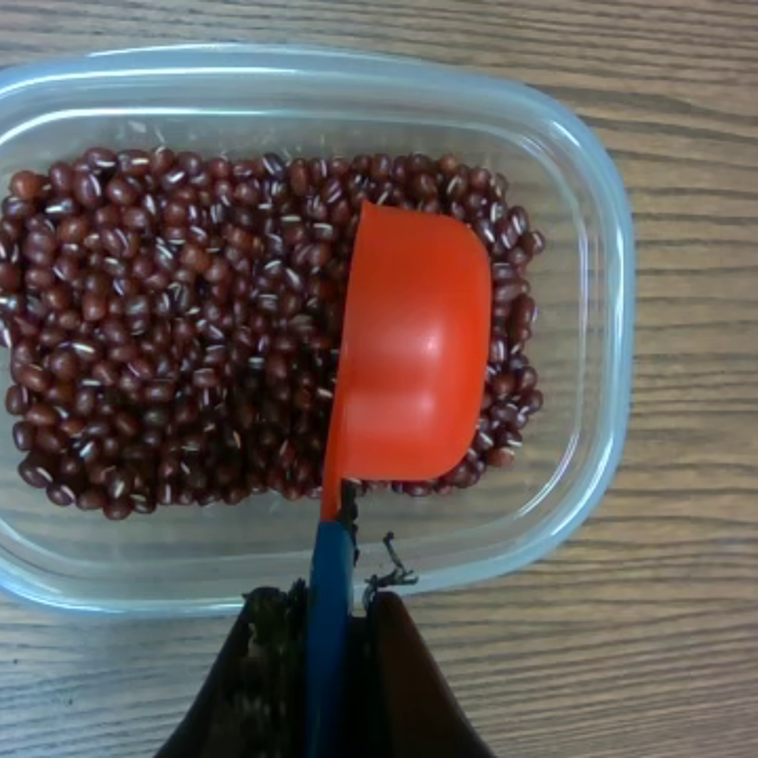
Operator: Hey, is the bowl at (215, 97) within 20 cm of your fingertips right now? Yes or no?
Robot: yes
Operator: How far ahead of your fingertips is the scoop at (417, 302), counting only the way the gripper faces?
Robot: roughly 5.8 cm
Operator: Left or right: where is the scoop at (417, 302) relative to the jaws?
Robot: right
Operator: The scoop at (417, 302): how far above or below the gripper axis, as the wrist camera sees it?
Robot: up 2.8 cm
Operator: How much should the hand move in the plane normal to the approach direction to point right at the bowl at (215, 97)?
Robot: left 2.7 cm / up 6.5 cm
